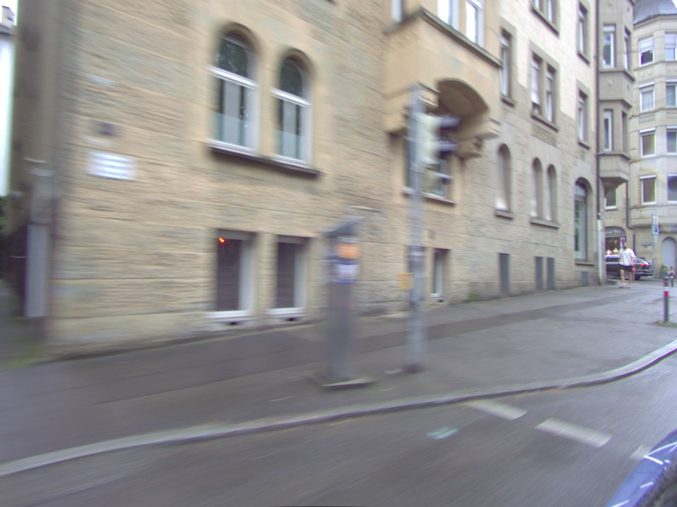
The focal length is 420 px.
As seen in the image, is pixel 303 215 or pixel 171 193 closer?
pixel 171 193

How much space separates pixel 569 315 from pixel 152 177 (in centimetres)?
880

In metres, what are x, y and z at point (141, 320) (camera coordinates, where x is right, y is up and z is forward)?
(-2.62, -0.86, 5.46)

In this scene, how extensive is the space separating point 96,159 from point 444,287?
26.8 feet

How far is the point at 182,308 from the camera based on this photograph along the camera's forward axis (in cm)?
582

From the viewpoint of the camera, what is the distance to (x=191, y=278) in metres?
5.97

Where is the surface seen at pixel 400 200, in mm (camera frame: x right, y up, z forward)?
(1322, 1087, 9046)

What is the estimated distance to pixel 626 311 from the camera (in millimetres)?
10190

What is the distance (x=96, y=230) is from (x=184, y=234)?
1134 mm

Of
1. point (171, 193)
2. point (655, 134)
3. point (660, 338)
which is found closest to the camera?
point (171, 193)

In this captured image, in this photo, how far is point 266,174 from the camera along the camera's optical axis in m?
6.88

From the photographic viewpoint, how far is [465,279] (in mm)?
10779

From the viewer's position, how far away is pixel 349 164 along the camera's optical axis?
26.8 feet

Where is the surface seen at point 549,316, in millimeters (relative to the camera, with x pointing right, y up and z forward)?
(4469, -1293, 9143)

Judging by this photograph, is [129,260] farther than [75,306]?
Yes

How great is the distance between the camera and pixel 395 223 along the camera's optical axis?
29.9ft

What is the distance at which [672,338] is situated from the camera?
23.9 ft

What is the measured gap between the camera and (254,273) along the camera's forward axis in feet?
22.9

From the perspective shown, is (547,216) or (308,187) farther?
(547,216)

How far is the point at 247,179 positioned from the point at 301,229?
4.24ft

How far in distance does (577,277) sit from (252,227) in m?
13.7

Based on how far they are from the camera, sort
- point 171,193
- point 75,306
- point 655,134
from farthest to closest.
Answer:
1. point 655,134
2. point 171,193
3. point 75,306

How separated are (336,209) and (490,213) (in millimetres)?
5738
